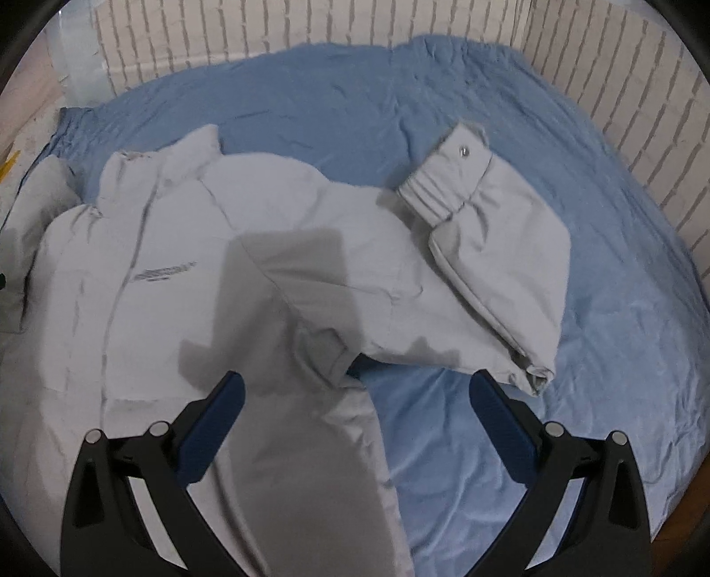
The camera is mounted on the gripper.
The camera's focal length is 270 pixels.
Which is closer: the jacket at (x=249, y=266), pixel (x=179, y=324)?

pixel (x=179, y=324)

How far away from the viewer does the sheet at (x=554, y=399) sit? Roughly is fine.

0.19 meters

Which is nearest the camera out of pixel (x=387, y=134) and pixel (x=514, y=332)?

pixel (x=514, y=332)

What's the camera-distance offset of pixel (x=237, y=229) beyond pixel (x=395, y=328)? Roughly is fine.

0.06 meters

